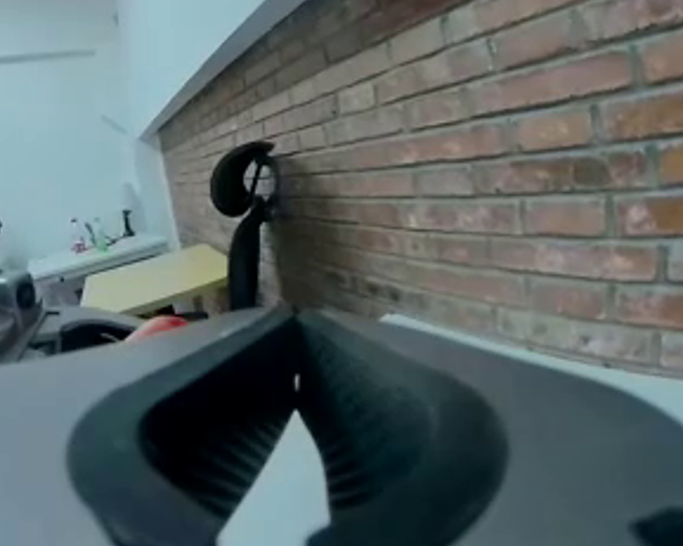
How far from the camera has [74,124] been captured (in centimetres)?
174.7

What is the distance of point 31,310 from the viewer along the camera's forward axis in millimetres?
188

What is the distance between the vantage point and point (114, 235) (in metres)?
2.042

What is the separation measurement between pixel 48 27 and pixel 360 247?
246.1cm

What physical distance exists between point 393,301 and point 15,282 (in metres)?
0.664

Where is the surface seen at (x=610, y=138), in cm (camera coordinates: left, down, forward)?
(-32.0, -13.2, 34.7)

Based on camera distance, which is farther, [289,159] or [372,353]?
[289,159]

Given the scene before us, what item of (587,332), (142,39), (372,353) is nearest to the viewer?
(372,353)

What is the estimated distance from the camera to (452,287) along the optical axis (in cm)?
63.0

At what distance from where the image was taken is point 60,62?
158.3cm

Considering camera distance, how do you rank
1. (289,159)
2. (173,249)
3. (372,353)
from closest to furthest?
1. (372,353)
2. (289,159)
3. (173,249)

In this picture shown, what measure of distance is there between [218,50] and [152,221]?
1710mm

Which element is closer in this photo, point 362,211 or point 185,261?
point 362,211

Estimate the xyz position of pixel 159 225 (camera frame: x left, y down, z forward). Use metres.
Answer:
(1.187, -0.254, 2.188)

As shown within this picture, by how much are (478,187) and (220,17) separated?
26.95 inches

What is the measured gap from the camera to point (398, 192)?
64.2 centimetres

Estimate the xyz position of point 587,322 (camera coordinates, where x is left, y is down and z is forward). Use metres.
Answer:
(-0.333, 0.087, 0.466)

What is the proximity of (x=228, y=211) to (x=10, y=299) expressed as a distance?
1.830ft

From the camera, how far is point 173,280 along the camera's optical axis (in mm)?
1284

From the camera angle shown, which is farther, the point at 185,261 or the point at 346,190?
the point at 185,261

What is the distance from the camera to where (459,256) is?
592 mm

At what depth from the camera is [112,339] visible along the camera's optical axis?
234 millimetres

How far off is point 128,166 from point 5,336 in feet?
7.572
